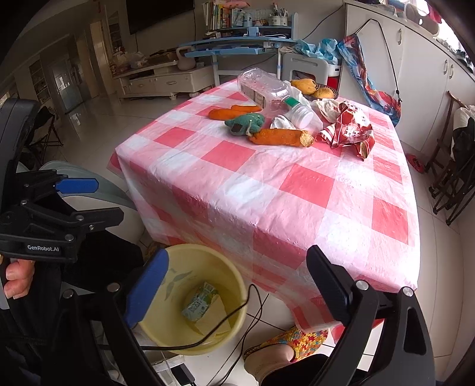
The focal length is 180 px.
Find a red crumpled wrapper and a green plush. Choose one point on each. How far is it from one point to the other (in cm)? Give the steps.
Red crumpled wrapper: pixel (348, 131), depth ≈ 25.3 cm
Green plush: pixel (245, 123), depth ≈ 25.1 cm
Gap across the image ≈ 17.8 cm
Depth gap = 25.3 − 25.1 = 0.2 cm
Distance = √(gap across the image² + depth gap²) = √(17.8² + 0.2²) = 17.8 cm
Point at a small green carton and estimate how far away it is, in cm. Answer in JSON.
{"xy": [199, 301], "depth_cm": 44.6}
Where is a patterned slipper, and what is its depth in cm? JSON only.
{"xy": [285, 341], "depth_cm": 33.0}
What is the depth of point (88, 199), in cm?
34.9
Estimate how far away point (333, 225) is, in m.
0.162
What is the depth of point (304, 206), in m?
0.180
